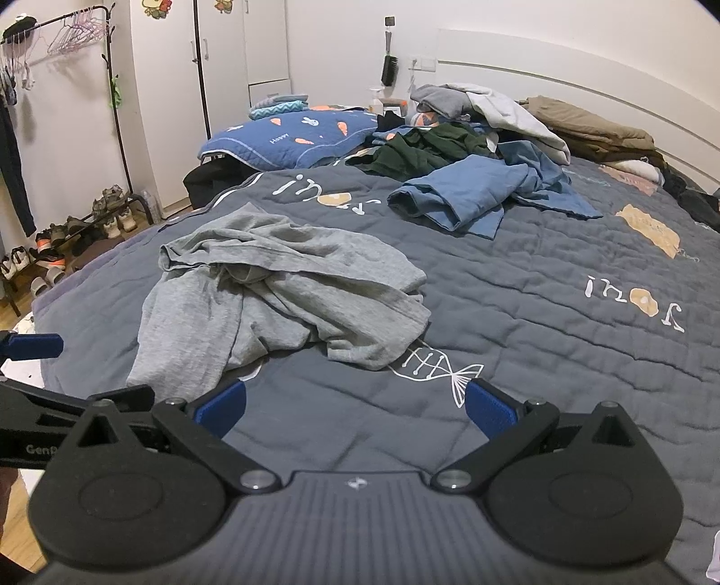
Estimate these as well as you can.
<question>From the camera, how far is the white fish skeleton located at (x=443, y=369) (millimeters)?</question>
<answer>It's 298 mm away.</answer>
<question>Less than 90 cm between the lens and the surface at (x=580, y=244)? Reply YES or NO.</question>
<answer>YES</answer>
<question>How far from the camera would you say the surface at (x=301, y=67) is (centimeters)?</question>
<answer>192.3 cm or so.</answer>
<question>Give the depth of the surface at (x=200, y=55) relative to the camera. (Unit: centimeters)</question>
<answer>I'd estimate 136.3 cm.</answer>
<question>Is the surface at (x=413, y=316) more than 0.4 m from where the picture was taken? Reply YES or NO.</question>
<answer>NO</answer>
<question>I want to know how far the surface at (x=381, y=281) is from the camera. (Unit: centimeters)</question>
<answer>Looks like 34.5 cm.</answer>
